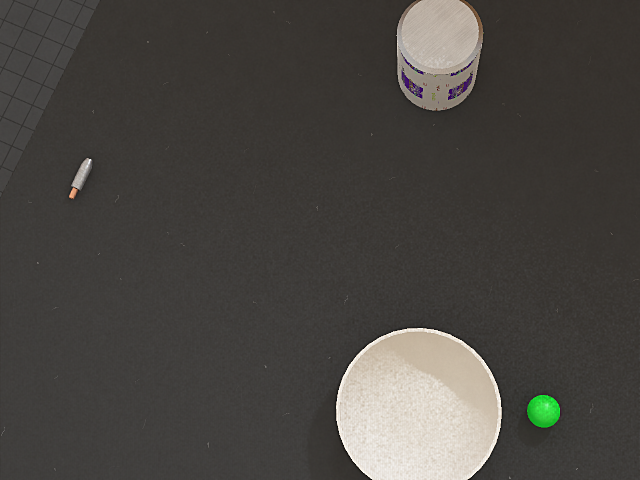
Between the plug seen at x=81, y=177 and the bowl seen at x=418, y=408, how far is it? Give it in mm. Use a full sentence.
The estimated distance from the plug seen at x=81, y=177 to the bowl seen at x=418, y=408 is 385 millimetres.
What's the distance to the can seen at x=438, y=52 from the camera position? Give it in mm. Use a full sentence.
The depth of the can seen at x=438, y=52 is 929 millimetres.
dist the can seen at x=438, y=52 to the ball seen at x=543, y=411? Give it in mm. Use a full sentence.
The actual distance between the can seen at x=438, y=52 and the ball seen at x=543, y=411 is close to 324 millimetres.
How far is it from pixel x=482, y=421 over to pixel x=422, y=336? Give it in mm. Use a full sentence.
A straight line from pixel x=482, y=421 to pixel x=422, y=336 would be 91 millimetres long.
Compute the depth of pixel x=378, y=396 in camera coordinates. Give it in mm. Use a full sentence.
The distance from the camera to pixel x=378, y=396 comes out to 983 millimetres.
